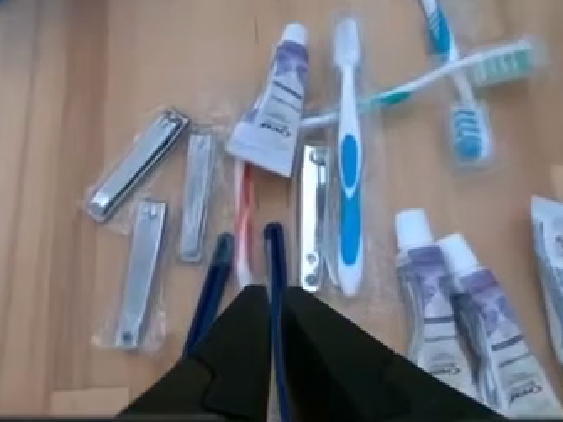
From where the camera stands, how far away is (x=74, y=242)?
299mm

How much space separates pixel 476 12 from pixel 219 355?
0.333m

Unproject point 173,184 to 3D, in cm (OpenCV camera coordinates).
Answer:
(-6.3, -1.5, 30.9)

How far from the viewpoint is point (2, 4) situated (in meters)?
0.360

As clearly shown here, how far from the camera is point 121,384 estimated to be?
272 mm

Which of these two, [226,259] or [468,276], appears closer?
[468,276]

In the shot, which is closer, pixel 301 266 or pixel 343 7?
pixel 301 266

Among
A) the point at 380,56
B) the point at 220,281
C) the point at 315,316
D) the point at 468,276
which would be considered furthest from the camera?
the point at 380,56

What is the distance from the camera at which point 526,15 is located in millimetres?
346

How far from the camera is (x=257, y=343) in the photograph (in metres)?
0.079

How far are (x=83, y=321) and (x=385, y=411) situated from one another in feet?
0.834

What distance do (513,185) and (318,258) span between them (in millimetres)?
114

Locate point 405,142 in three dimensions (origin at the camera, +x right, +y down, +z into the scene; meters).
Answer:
(0.069, -0.039, 0.317)

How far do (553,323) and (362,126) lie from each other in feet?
0.447

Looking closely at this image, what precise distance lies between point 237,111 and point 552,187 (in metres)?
0.178

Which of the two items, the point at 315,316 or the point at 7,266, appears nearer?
the point at 315,316

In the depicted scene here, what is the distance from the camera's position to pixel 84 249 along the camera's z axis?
297 mm

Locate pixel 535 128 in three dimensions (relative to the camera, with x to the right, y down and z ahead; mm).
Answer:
(140, -46, 319)

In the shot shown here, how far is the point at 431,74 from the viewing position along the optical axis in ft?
1.040

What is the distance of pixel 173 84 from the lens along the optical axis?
334mm

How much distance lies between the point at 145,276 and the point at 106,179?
0.068 meters

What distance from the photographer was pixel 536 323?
27.9 cm

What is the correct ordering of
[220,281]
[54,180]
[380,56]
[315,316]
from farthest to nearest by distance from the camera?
[380,56], [54,180], [220,281], [315,316]
